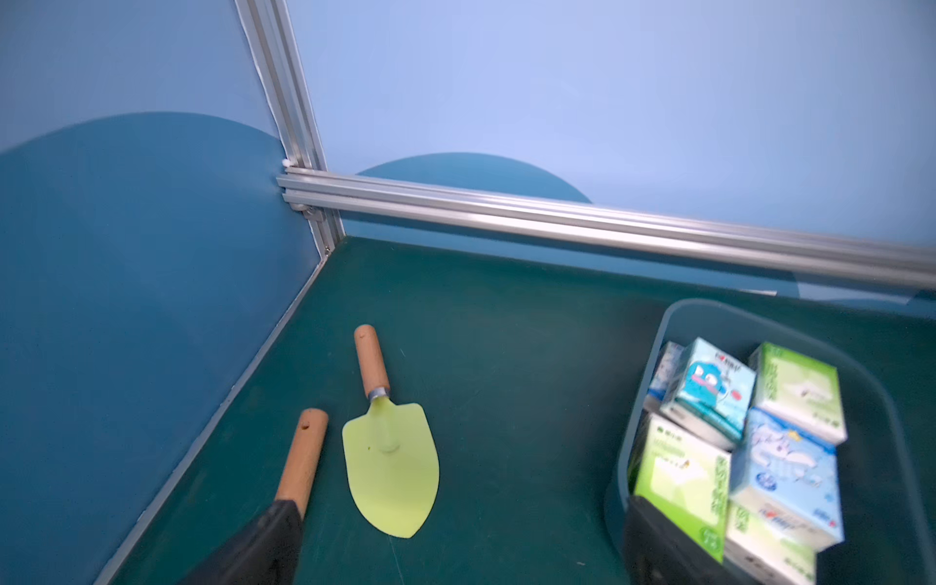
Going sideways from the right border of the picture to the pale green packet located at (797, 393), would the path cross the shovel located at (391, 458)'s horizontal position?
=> no
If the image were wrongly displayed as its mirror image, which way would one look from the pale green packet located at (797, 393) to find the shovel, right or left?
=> right
